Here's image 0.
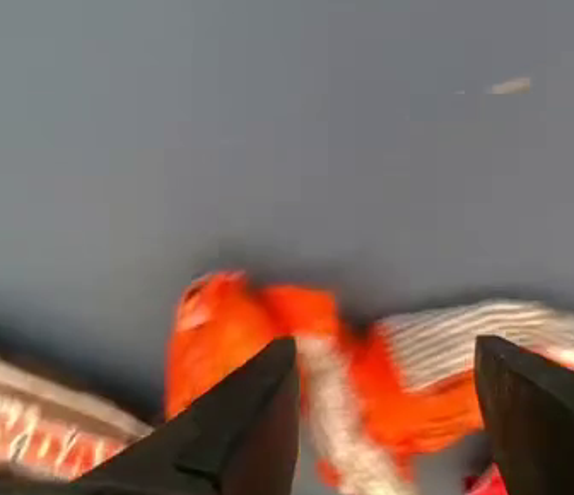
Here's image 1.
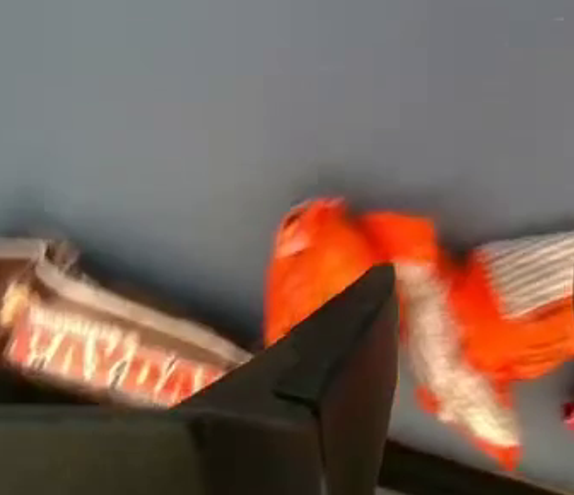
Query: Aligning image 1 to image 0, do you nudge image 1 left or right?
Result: left
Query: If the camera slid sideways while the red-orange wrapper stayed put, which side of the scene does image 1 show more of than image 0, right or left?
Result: left
